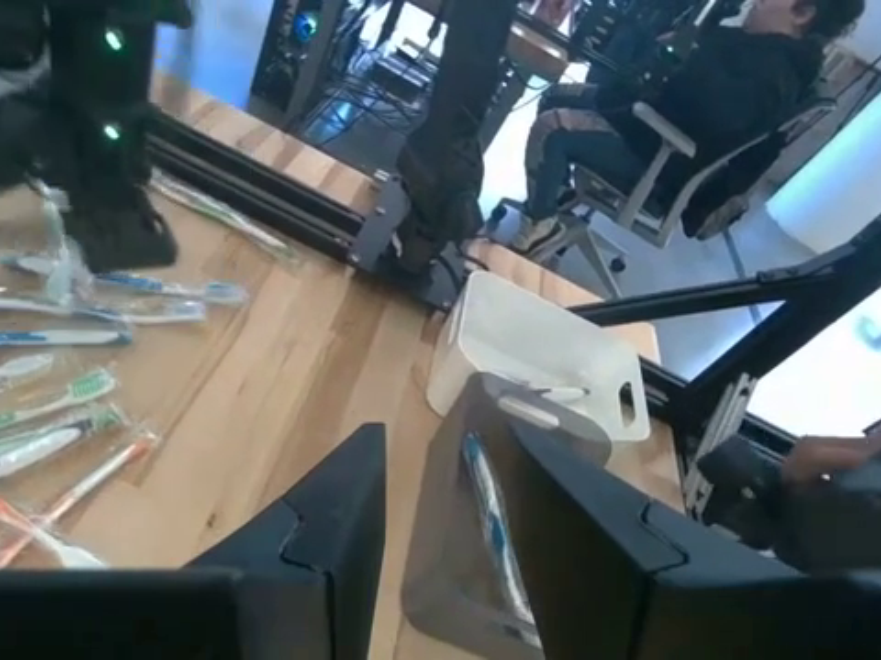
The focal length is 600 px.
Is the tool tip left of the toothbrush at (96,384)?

No.

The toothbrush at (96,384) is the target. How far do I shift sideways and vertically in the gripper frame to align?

Left 231 mm / down 123 mm.

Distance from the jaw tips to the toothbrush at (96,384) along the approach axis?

Roughly 292 mm.

